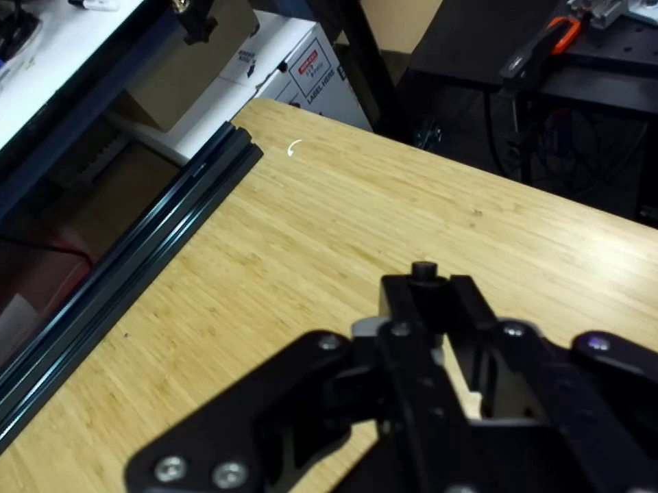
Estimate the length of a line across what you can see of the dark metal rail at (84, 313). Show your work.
True size ≈ 5.5 cm
Endpoints: (69, 300), (107, 333)
Size in pixels = √((107 - 69)² + (333 - 300)²) = 50 px
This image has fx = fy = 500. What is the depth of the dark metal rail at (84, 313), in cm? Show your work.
Depth = focal length · true size / size in pixels = 500 · 5.5 / 50 = 55.0 cm
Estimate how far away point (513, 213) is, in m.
0.456
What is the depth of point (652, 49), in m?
0.464
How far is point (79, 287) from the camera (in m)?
0.565
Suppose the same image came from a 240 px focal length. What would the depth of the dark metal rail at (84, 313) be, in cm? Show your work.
Depth = focal length · true size / size in pixels = 240 · 5.5 / 50 = 26.4 cm
